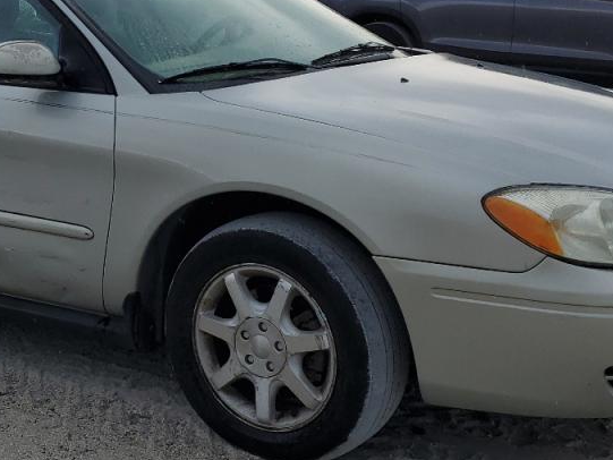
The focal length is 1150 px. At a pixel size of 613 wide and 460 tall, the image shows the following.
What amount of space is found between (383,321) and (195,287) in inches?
22.8

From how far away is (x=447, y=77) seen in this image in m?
3.99

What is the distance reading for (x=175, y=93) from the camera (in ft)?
11.5

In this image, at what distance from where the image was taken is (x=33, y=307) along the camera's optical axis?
148 inches

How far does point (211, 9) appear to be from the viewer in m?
4.03

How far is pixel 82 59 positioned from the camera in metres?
3.58

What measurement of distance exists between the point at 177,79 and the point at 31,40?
51 centimetres

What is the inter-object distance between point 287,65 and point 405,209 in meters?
0.96

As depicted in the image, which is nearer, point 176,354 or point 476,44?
point 176,354

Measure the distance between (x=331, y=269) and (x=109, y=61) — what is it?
1.02 metres

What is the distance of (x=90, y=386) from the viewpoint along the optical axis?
391 cm

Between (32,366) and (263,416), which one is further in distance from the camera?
(32,366)

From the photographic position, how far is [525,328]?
3.04 m

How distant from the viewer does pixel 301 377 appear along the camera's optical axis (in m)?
3.27

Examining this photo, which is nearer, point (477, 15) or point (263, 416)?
point (263, 416)

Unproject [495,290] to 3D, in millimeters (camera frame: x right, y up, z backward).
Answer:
(482, -156, -3045)

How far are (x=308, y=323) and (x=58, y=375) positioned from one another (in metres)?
1.15

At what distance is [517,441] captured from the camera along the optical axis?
366cm

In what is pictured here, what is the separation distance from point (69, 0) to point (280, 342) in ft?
4.36

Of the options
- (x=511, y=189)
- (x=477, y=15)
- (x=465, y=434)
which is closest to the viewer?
(x=511, y=189)

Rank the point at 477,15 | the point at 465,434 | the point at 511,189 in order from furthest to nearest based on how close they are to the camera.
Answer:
1. the point at 477,15
2. the point at 465,434
3. the point at 511,189

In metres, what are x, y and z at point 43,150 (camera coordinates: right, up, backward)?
(-0.84, 0.26, -3.60)

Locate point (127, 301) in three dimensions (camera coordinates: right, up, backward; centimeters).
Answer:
(-56, -23, -357)
